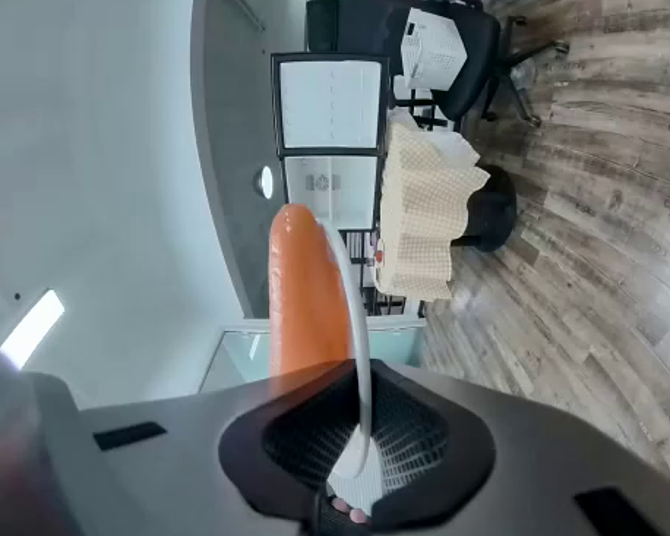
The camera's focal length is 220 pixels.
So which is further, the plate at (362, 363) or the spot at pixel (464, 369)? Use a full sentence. Between the plate at (362, 363) and the spot at pixel (464, 369), the greater distance from the camera belongs to the spot at pixel (464, 369).
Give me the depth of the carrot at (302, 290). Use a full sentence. The photo places the carrot at (302, 290) at a depth of 11.6 centimetres.
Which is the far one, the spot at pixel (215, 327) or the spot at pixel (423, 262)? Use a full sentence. Of the spot at pixel (215, 327) and the spot at pixel (423, 262), the one with the larger depth is the spot at pixel (215, 327).
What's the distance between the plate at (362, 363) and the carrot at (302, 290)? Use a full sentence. The estimated distance from the carrot at (302, 290) to the plate at (362, 363) is 4.7 centimetres.
